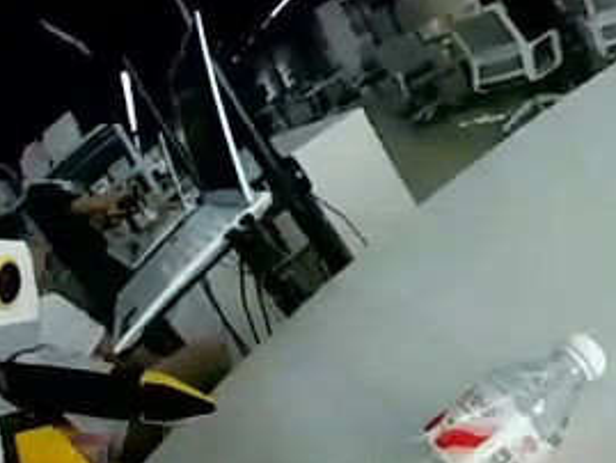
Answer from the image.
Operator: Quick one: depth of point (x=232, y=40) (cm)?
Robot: 497.6cm.
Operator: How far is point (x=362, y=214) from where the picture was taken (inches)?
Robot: 81.9in.
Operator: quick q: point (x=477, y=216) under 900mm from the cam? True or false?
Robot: True.
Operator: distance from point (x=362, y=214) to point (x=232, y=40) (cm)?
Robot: 369.7cm.
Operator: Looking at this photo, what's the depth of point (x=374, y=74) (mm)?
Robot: 5096mm.
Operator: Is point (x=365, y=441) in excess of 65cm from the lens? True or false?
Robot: False.
